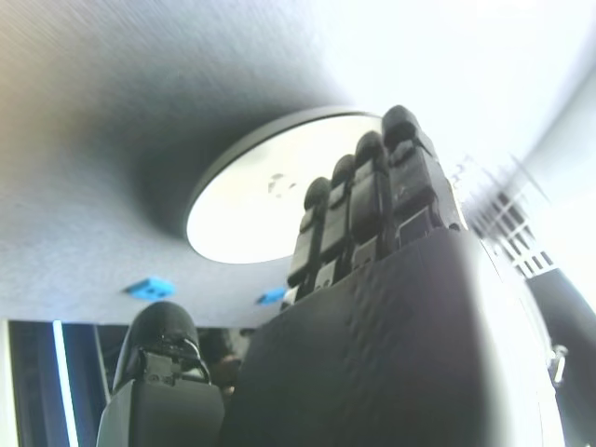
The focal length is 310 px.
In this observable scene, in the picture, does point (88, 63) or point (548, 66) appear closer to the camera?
point (88, 63)

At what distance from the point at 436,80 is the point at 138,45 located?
0.633 ft

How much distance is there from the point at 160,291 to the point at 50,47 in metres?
0.259

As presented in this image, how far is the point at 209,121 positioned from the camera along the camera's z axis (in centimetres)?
17.1

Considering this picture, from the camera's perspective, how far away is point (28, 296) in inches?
9.44

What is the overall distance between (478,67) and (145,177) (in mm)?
251

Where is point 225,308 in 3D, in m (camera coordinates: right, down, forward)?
(-0.151, 0.116, 0.499)

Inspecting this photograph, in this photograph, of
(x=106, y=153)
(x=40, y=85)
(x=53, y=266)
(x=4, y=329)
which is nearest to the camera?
(x=40, y=85)

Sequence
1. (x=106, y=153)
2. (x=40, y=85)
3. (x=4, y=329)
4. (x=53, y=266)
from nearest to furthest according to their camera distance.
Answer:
1. (x=40, y=85)
2. (x=106, y=153)
3. (x=53, y=266)
4. (x=4, y=329)

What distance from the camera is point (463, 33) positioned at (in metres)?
0.196

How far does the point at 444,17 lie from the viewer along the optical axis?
179mm

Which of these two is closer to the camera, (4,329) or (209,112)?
(209,112)

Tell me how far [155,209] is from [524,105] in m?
0.367

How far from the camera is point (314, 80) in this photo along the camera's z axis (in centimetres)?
17.7

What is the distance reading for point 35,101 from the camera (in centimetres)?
12.3

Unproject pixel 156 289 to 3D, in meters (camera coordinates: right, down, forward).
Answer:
(-0.167, 0.053, 0.316)

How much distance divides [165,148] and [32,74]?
0.065 m

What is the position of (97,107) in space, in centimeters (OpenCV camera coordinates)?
(-10.1, -5.9, 13.8)

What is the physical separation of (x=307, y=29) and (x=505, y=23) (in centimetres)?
15.2

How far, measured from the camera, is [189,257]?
0.299m

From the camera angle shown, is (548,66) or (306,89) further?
(548,66)

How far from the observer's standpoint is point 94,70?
124mm

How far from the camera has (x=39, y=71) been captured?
115mm
